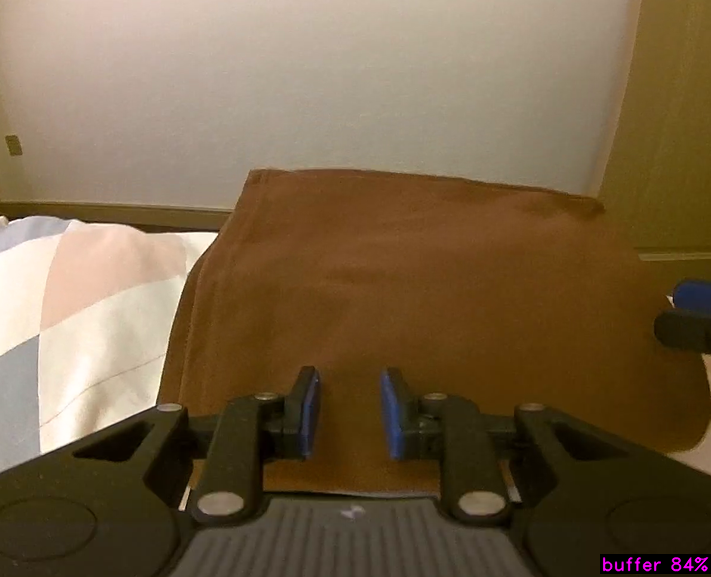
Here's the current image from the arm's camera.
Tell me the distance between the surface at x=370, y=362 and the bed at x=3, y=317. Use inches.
They're about 11.0 in apart.
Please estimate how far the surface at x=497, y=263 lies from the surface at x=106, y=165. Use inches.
That's roughly 60.9 in.
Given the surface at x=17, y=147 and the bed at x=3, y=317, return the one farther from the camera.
The surface at x=17, y=147, by depth.
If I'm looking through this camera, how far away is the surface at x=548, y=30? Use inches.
It's roughly 35.1 in from the lens.
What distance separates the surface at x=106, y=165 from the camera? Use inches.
It's 53.6 in away.
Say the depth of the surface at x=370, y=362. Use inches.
It's about 7.4 in away.
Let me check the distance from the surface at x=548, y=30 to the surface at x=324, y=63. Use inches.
23.2 in or so.
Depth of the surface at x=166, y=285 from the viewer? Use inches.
Looks like 13.0 in.
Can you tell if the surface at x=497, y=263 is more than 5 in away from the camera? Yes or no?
Yes.
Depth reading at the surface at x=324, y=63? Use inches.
The depth is 41.3 in.
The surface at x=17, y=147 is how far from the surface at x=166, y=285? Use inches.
65.5 in
